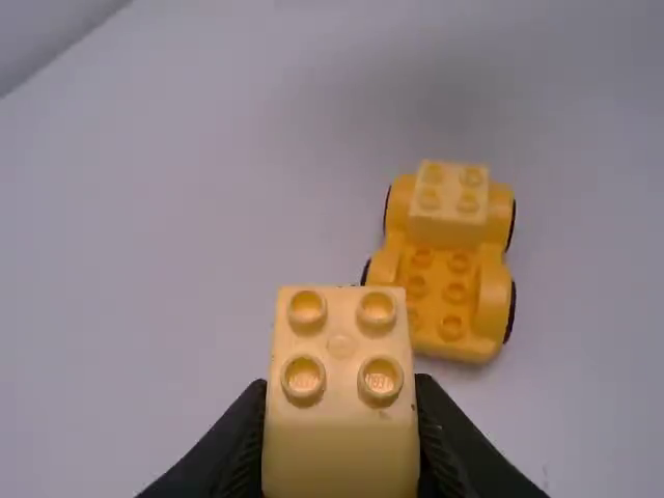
### Need depth of the surface at (397, 391) from the camera. Measure in inches. Answer in JSON.
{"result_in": 3.4}

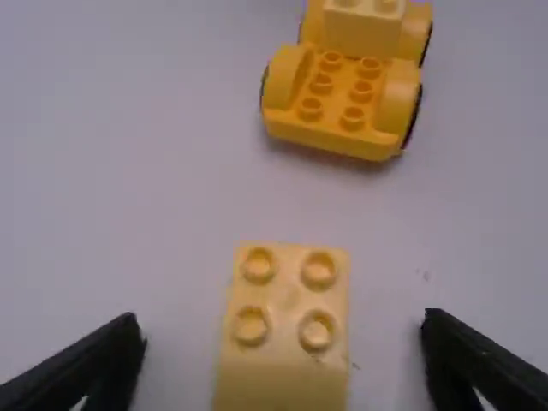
### Need depth of the surface at (26, 117) from the camera. Measure in inches. Answer in JSON.
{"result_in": 6.3}

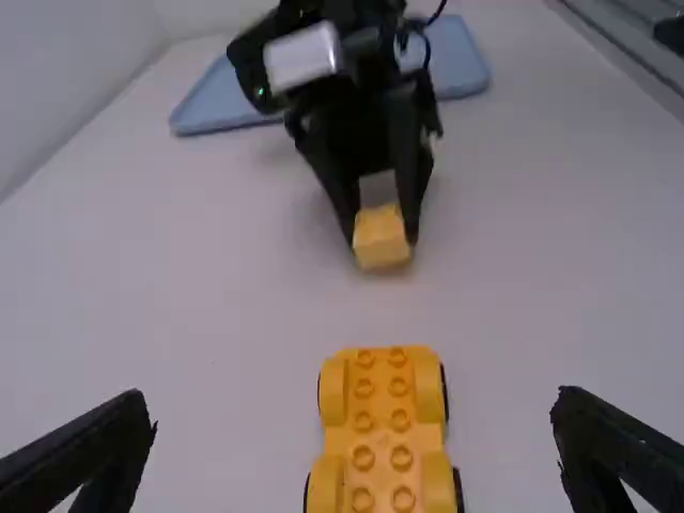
### Need depth of the surface at (316, 36) from the camera. Measure in inches. Answer in JSON.
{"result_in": 8.2}

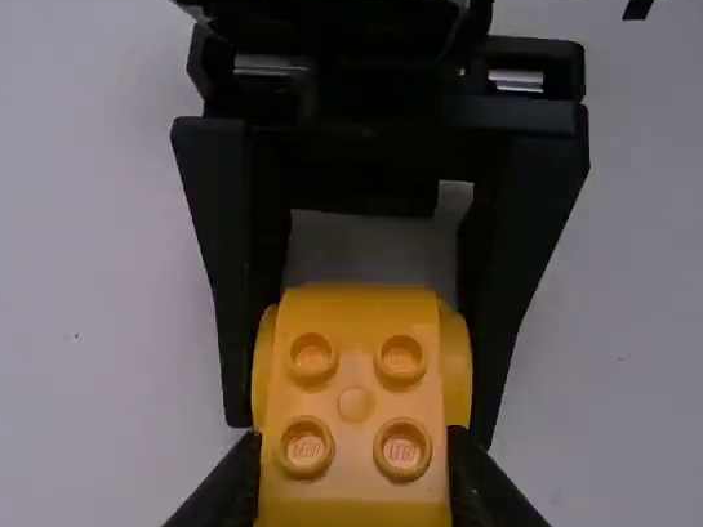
### Need depth of the surface at (337, 277) from the camera. Measure in inches. Answer in JSON.
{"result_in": 6.9}

